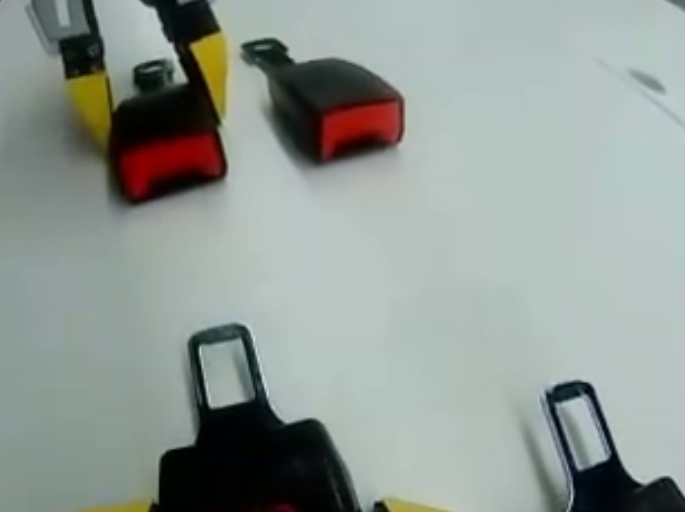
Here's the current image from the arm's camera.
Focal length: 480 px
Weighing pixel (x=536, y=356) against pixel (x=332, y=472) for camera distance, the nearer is pixel (x=332, y=472).
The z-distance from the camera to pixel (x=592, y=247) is 0.199 metres.
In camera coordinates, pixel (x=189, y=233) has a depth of 0.194 metres.
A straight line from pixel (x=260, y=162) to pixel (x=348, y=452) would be 0.147 metres long.
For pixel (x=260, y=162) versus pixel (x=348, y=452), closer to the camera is pixel (x=348, y=452).
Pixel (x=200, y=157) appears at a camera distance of 0.207 metres.
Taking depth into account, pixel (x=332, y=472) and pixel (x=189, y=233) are 0.123 metres apart.
